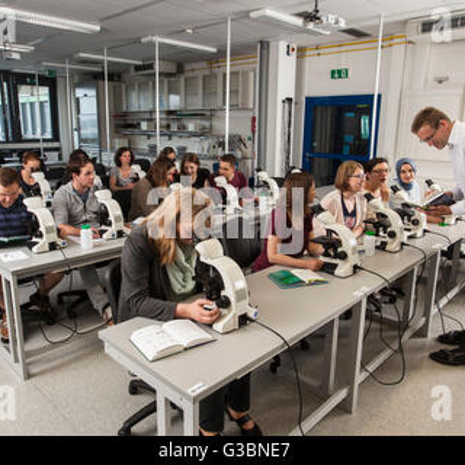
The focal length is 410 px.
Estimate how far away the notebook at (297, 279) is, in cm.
212.3
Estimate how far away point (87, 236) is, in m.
2.640
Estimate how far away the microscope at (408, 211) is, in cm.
302.9
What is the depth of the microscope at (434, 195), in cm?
285.0
